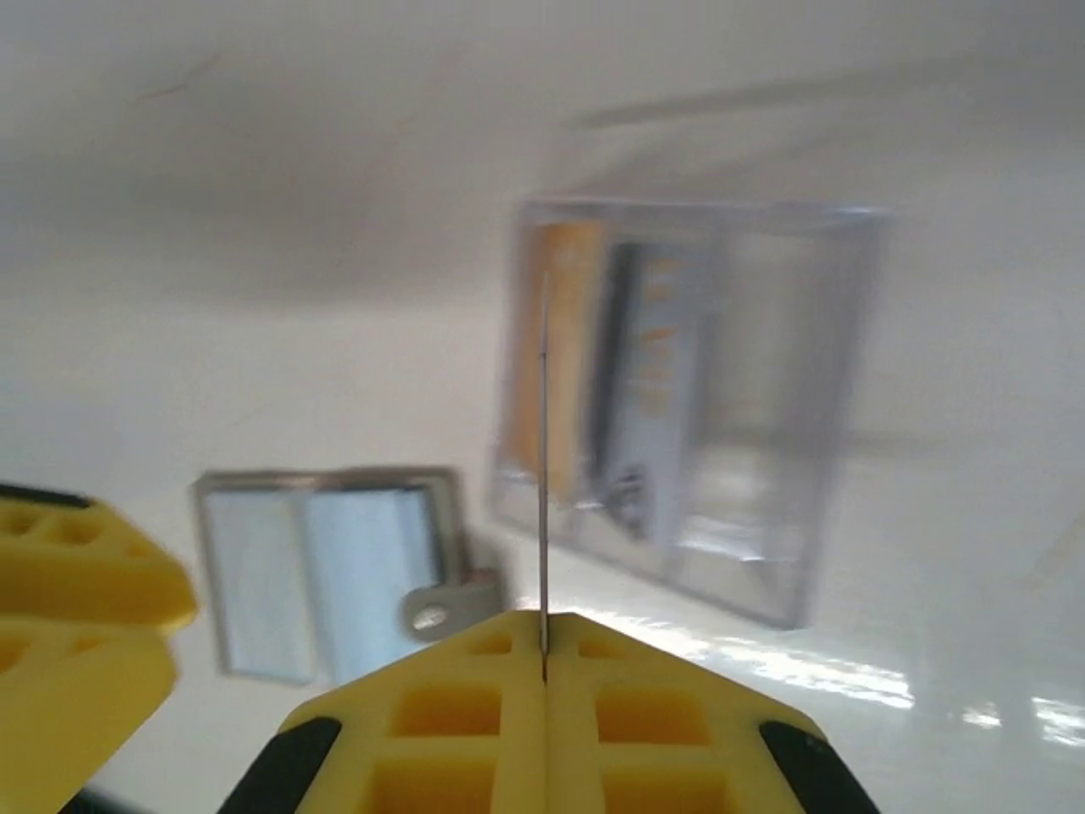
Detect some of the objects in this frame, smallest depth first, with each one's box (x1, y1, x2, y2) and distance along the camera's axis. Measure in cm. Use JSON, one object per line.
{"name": "clear plastic case", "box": [493, 198, 885, 627], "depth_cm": 26.7}
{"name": "clear plastic case", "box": [193, 466, 505, 685], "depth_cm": 30.0}

